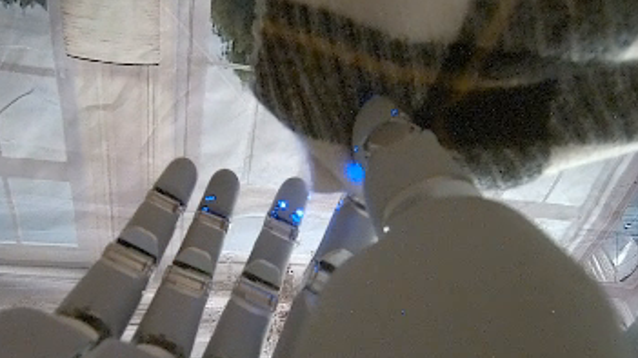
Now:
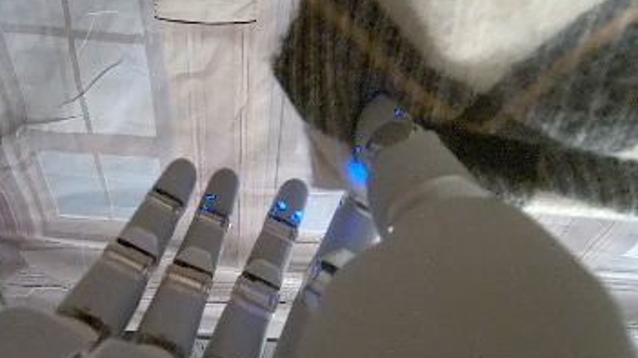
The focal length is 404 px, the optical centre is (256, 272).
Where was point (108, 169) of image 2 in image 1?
[16, 193]
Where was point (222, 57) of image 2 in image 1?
[130, 93]
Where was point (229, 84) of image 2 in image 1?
[137, 116]
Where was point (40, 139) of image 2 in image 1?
out of view
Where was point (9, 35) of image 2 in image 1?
out of view
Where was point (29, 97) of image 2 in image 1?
out of view
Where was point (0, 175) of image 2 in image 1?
out of view
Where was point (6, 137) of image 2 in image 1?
out of view
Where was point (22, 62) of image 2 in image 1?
out of view
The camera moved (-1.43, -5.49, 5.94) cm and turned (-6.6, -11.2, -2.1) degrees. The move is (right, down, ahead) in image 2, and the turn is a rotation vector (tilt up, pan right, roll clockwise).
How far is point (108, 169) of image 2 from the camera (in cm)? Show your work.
In image 1: (16, 193)
Lens distortion: small, but non-square pixels can throw off triangulation
Depth ≈ 57.8 cm
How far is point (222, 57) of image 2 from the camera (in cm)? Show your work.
In image 1: (130, 93)
Lens distortion: small, but non-square pixels can throw off triangulation
Depth ≈ 47.7 cm
